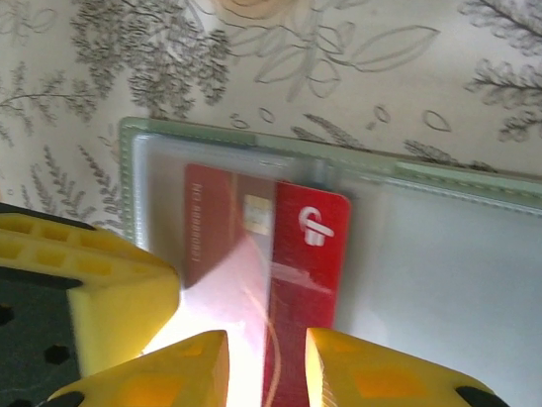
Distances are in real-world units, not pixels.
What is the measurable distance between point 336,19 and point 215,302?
0.306 ft

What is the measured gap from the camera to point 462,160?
9.2 centimetres

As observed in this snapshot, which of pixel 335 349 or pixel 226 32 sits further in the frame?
pixel 226 32

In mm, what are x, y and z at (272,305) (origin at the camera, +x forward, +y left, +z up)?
(117, 0, -31)

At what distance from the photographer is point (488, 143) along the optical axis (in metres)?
0.088

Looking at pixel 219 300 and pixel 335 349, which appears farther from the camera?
pixel 219 300

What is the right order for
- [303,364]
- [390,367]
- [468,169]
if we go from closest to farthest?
[390,367] → [468,169] → [303,364]

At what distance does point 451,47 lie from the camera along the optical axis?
87 millimetres

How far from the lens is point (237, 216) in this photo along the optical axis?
0.115 meters

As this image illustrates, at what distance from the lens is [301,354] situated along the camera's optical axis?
4.57 inches

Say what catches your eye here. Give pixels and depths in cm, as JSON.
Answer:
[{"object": "red credit cards", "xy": [308, 290], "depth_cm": 10.9}]

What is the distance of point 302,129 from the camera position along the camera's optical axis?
11.1cm

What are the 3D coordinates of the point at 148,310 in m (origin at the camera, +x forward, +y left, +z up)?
(0.116, 0.037, -0.032)

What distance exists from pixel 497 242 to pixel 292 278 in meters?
0.052

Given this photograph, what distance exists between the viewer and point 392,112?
9.7 cm

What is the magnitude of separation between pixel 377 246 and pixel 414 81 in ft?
0.137

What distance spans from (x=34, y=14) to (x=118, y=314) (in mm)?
143

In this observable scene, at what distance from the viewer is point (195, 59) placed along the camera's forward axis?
12.5 cm
